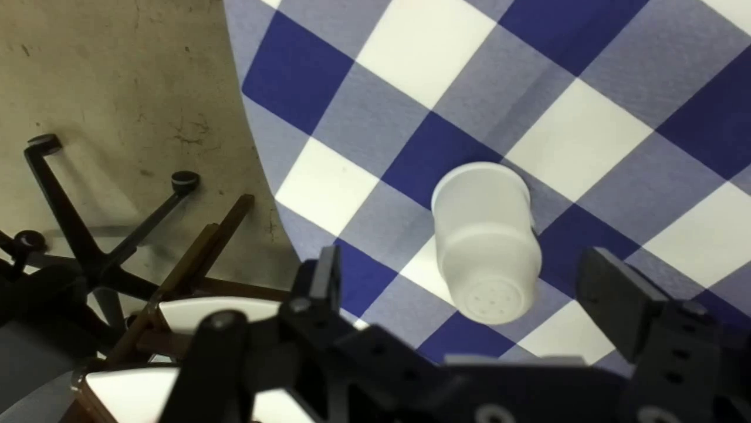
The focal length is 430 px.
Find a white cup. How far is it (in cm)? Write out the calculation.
Position in the image: (489, 251)
Endpoints: (437, 253), (533, 233)
Apparent size = √((533 − 437)² + (253 − 233)²) = 98 px
True size ≈ 3.7 cm
Depth = focal length × true size ÷ apparent size = 430 × 3.7 ÷ 98 = 16.2 cm
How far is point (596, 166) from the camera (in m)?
0.204
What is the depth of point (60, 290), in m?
0.862
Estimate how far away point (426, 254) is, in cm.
24.2
